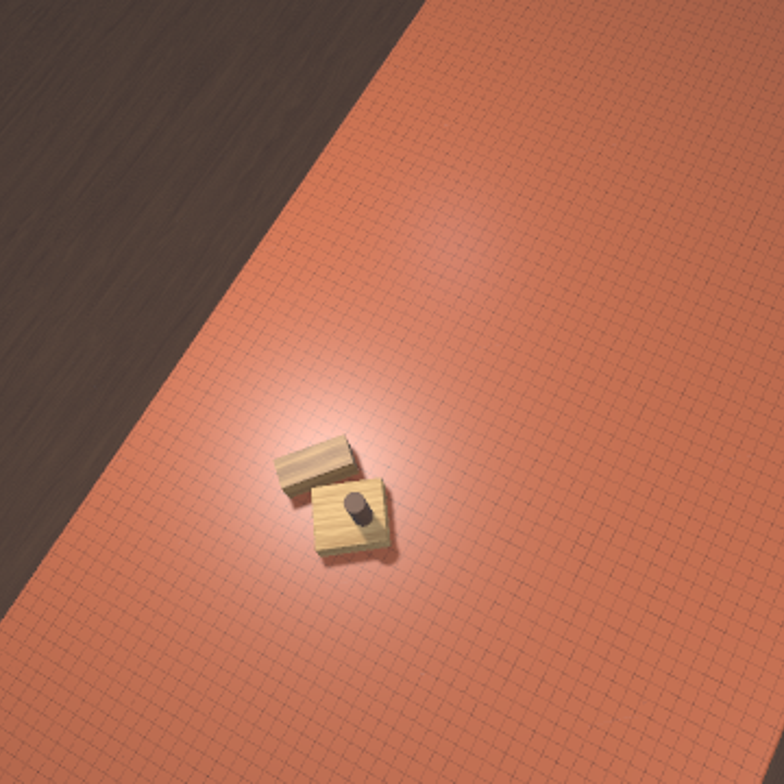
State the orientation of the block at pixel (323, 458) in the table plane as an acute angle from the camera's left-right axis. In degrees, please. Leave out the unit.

18

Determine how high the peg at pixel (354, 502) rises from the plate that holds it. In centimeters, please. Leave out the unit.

3.9

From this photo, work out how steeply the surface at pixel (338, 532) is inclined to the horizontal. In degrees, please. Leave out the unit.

0

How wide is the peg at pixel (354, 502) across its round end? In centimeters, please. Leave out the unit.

1.8

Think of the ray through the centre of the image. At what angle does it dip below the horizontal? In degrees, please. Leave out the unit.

65

